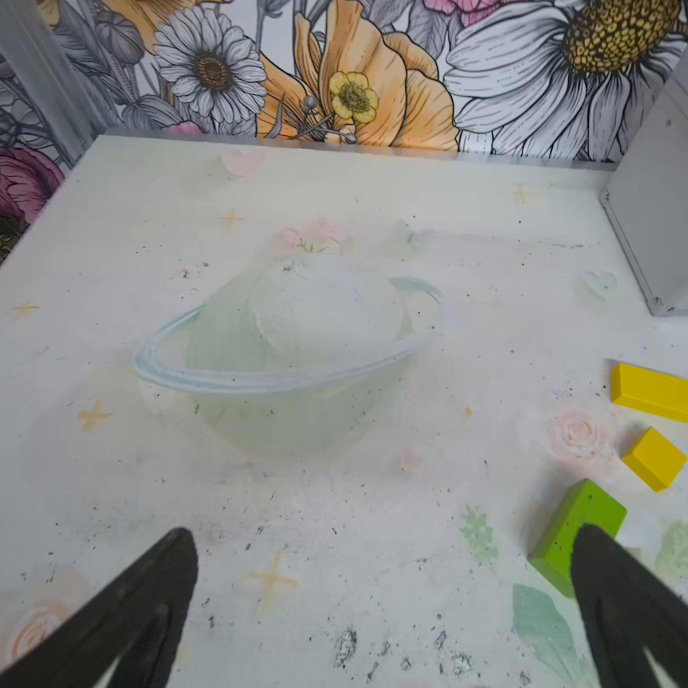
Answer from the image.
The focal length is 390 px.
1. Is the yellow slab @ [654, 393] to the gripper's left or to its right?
right
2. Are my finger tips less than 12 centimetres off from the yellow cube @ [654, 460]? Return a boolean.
false
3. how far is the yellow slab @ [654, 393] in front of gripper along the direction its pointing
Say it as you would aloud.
nineteen centimetres
